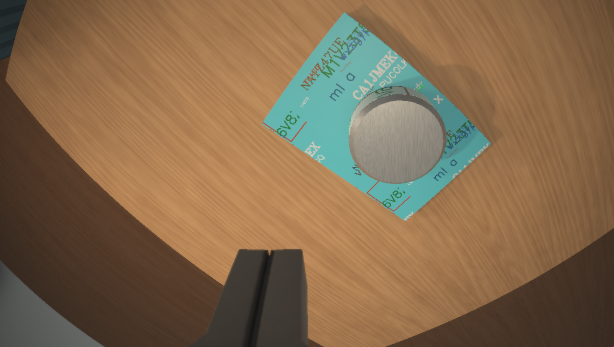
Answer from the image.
Need the farther of the spot at pixel column 169, row 303 and the can @ column 396, row 135 from the camera.
[A] the spot at pixel column 169, row 303 [B] the can @ column 396, row 135
-> A
From where this photo was taken, how far away is the book @ column 334, row 102?
[A] 55.6 centimeters [B] 13.7 centimeters [C] 112.0 centimeters [D] 27.6 centimeters
-> D
How far is the spot at pixel column 391, row 242 from me, looking through this camera?
[A] 37.2 centimeters [B] 74.0 centimeters [C] 147.4 centimeters
-> A
How far back from the lens is the spot at pixel column 305, row 243?
[A] 80.8 centimeters [B] 39.0 centimeters
-> B
How far does the spot at pixel column 521, row 216 lie from the point of view of this shot?
[A] 15.8 centimeters [B] 32.5 centimeters [C] 7.7 centimeters [D] 66.7 centimeters
-> B
please estimate depth for the spot at pixel column 298, row 207
[A] 312.9 centimeters [B] 36.1 centimeters [C] 74.2 centimeters [D] 152.4 centimeters
-> B
Quick one: depth of the spot at pixel column 449, row 70?
[A] 25.7 centimeters [B] 53.4 centimeters [C] 111.0 centimeters
-> A
